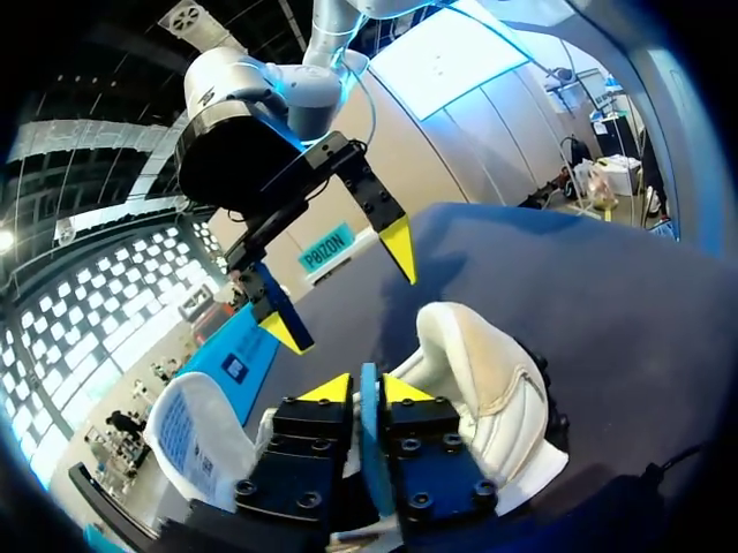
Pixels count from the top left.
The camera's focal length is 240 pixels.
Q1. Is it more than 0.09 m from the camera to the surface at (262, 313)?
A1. yes

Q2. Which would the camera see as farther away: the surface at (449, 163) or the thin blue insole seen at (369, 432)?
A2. That's the surface at (449, 163).

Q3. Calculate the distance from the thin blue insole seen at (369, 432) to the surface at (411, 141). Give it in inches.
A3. About 81.9 in, straight-line.

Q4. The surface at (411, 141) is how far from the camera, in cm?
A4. Depth: 173.4 cm.

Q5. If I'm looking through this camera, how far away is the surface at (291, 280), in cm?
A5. Somewhere near 243.6 cm.

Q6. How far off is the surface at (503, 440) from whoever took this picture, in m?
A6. Looks like 0.061 m.

